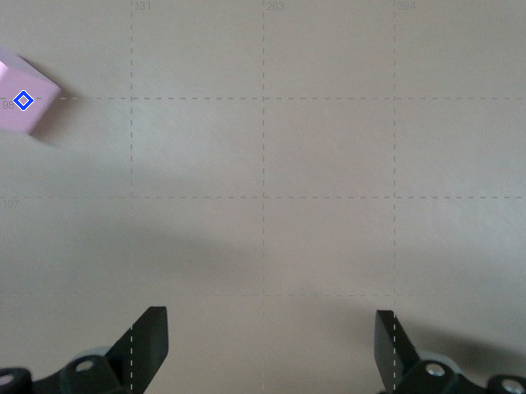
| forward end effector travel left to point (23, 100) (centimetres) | 17.9 |
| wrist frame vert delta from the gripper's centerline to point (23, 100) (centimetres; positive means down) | -13.6 |
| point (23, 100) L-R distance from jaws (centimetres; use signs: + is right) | -24.6 |
